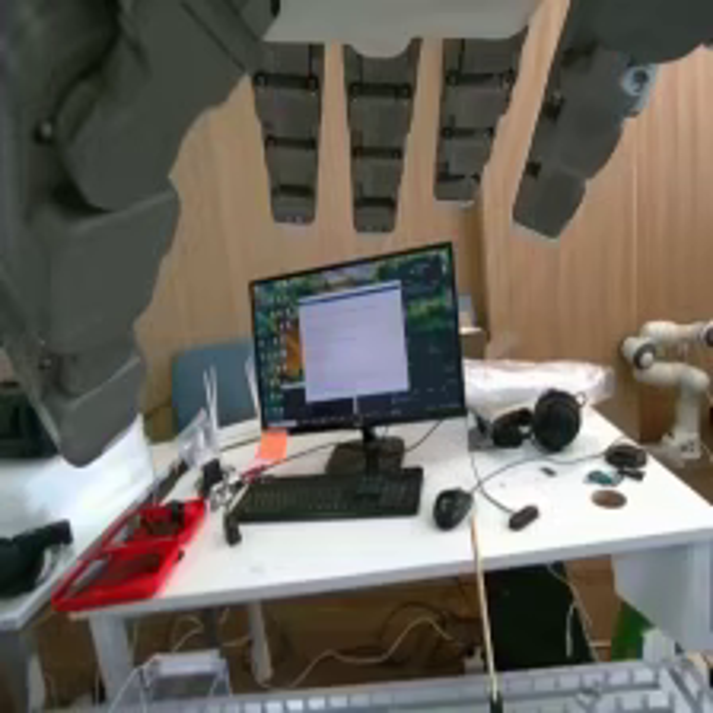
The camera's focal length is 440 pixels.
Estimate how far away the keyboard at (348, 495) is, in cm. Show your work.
True size ~ 42.9 cm
Opposite edges: (239, 502), (417, 492)
Size in pixels = sqrt((417 - 239)**2 + (502 - 492)**2) = 178 px
Distance from the camera = focal length * true size / size in pixels = 440 * 42.9 / 178 = 106.0 cm
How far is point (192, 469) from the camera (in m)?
1.306
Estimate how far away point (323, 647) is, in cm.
182.7
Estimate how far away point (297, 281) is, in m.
1.161
